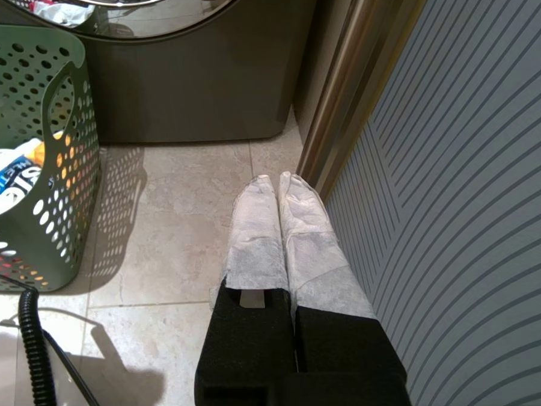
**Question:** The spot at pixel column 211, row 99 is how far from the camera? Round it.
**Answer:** Approx. 80 cm.

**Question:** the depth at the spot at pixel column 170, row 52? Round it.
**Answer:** Approx. 69 cm.

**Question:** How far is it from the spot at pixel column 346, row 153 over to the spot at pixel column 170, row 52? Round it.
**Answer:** Approx. 42 cm.

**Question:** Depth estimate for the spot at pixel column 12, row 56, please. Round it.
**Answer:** Approx. 65 cm.

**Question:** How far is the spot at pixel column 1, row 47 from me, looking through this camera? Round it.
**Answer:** Approx. 63 cm.

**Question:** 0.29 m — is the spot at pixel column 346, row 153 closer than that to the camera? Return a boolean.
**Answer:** False

